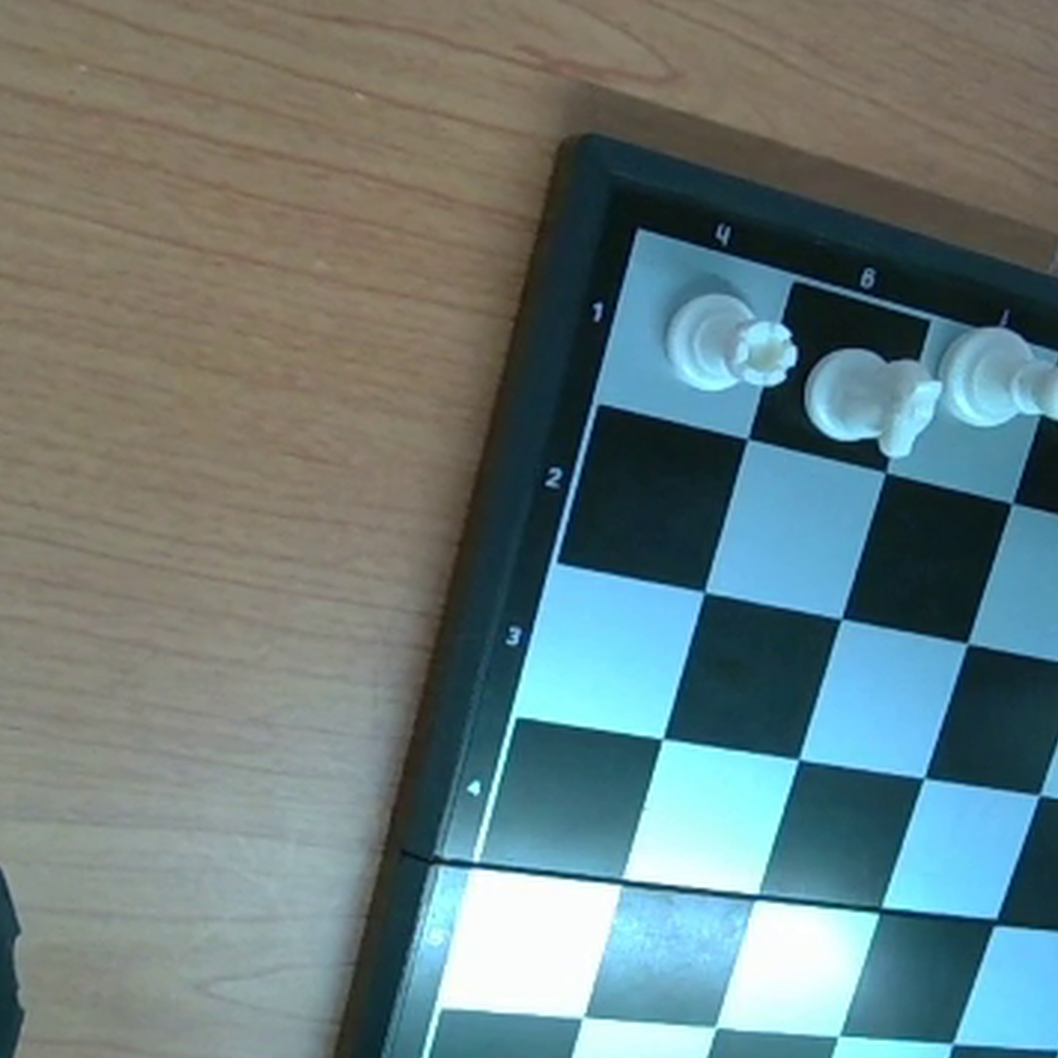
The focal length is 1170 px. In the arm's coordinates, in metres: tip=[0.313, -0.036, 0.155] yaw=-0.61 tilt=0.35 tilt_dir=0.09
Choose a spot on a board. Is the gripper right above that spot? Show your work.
Board: at (886, 573)
Going straight down, the gripper lands at: (359, 548)
Gap right in the picture ~ 0.106 m
Gap up in the picture ~ -0.008 m
Picture right, in the arm's axes = (cos(yaw), sin(yaw)) = (cos(-0.61), sin(-0.61)) = (0.820, -0.573)
Picture up, in the arm's axes = (-sin(yaw), cos(yaw)) = (0.573, 0.820)
Move = gap right * picture right + gap up * picture up = 0.106 * (0.820, -0.573) + (-0.008) * (0.573, 0.820) = (0.082, -0.067) m
Goal = tip + move = (0.313, -0.036) + (0.082, -0.067) = (0.395, -0.103) m
Distance to move = sqrt(0.082**2 + (-0.067)**2) = 0.106 m
Lined up (within 0.02 m)? 0.106 >= 0.02, so no
